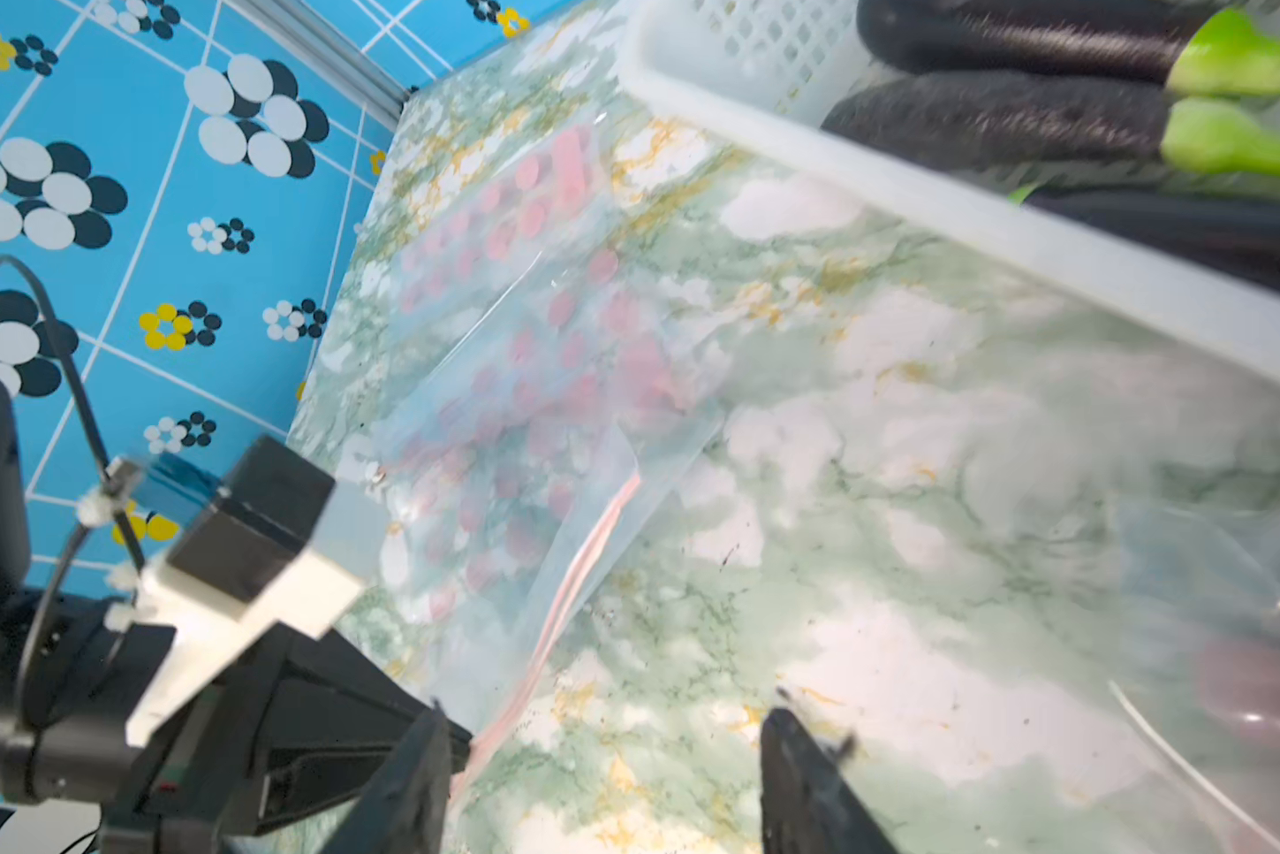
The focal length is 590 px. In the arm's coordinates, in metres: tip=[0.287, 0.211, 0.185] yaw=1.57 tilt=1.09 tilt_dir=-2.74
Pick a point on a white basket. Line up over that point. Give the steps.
White basket: at (746, 55)
Going straight down, the gripper lands at: (871, 747)
Gap right in the image ≈ 0.014 m (measured in the arm's xy plane; from this camera angle, the point appears left of the landing spot)
Gap up in the image ≈ 0.288 m
Image right, in the arm's axes = (cos(yaw), sin(yaw)) = (cos(1.57), sin(1.57)) = (0.001, 1.000)
Image up, in the arm's axes = (-sin(yaw), cos(yaw)) = (-1.000, 0.001)
Move = gap right · image right + gap up · image up = 0.014 · (0.001, 1.000) + 0.288 · (-1.000, 0.001) = (-0.288, 0.014) m
Target = tip + move = (0.287, 0.211) + (-0.288, 0.014) = (-0.001, 0.225) m
Distance to move = √((-0.288)² + 0.014²) = 0.288 m
Lined up before moving (within 0.02 m)? 0.288 ≥ 0.02, so no
